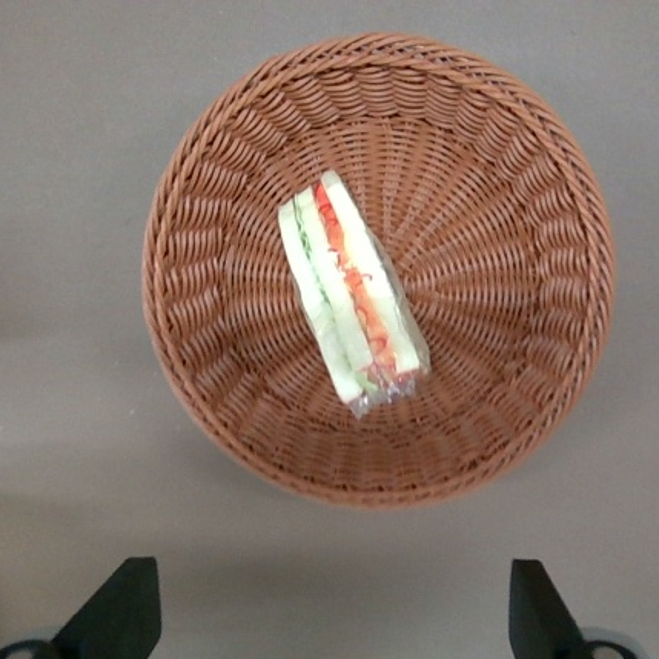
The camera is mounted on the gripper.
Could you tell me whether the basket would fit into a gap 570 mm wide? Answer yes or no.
yes
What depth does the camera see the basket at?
approximately 387 mm
